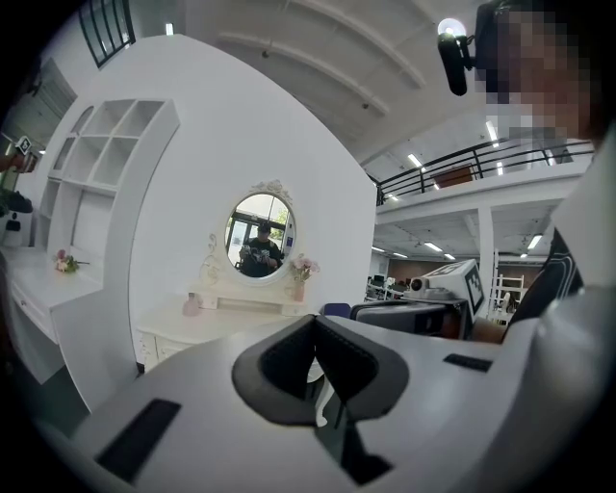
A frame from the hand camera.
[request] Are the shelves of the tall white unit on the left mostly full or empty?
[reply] The shelves look mostly empty.
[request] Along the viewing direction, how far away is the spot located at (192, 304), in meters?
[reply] 0.556 metres
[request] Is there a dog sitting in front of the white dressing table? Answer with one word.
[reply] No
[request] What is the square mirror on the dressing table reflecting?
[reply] The mirror is oval, and it reflects a person.
